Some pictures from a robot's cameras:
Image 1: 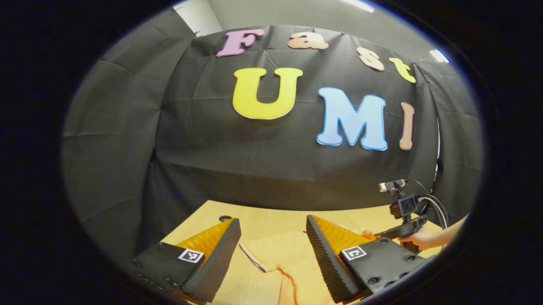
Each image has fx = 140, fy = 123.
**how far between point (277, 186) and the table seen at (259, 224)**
about 0.219 m

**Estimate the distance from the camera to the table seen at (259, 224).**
about 0.500 m

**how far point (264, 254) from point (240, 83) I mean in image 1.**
about 0.859 m

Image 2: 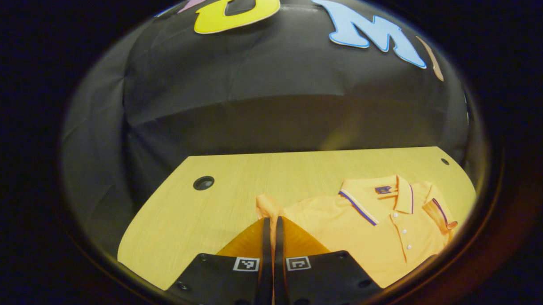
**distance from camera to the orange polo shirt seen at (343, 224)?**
about 0.173 m

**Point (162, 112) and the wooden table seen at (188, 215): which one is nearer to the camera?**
the wooden table seen at (188, 215)

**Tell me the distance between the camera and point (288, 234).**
about 0.096 m

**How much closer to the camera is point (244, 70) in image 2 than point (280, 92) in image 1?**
0.349 m

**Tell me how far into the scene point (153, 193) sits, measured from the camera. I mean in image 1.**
about 0.665 m

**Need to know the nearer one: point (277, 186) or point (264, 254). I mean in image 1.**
point (264, 254)

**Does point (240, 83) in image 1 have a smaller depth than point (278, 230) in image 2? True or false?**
false

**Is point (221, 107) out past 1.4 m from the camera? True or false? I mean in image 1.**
false

